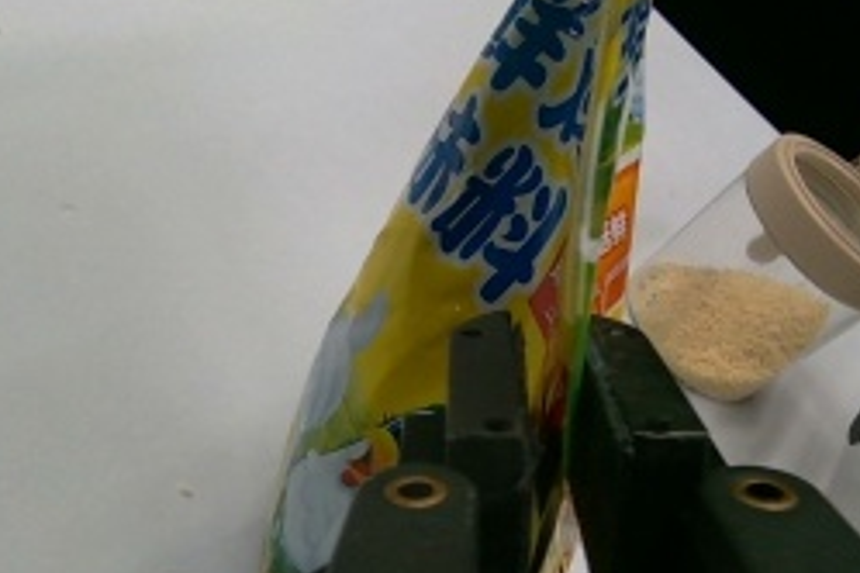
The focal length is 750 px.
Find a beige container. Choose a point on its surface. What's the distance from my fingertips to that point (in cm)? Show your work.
Where the fingertips would meet: pixel (530, 416), depth ~ 11.4 cm
Beige container: pixel (789, 260), depth ~ 28.2 cm
Forward = object depth - fingertip depth = 28.2 - 11.4 = 16.8 cm
Right of the fingertips ~ 11.2 cm
Down from the fingertips ~ -4.7 cm
Straight-line distance = sqrt(forward**2 + right**2 + down**2) = sqrt(16.8**2 + 11.2**2 + (-4.7)**2) = 20.7 cm
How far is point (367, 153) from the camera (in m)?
0.31
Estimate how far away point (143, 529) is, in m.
0.18
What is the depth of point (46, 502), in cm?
17.6
